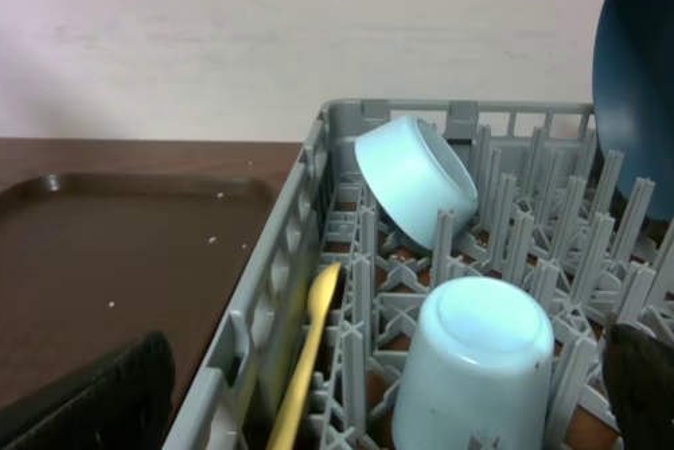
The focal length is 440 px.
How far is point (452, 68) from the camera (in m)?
0.565
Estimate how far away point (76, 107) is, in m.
0.603
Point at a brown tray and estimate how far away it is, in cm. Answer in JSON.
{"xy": [101, 256], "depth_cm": 38.6}
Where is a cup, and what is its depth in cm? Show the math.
Position in the image: (471, 402)
Opposite edges: (407, 359), (550, 375)
Apparent size = √((550 − 407)² + (375 − 359)²) = 144 px
Actual size ≈ 6.0 cm
Distance = focal length × actual size / apparent size = 440 × 6.0 / 144 = 18.3 cm
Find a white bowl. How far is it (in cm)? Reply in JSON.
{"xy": [412, 167], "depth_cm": 31.9}
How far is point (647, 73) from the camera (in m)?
0.378
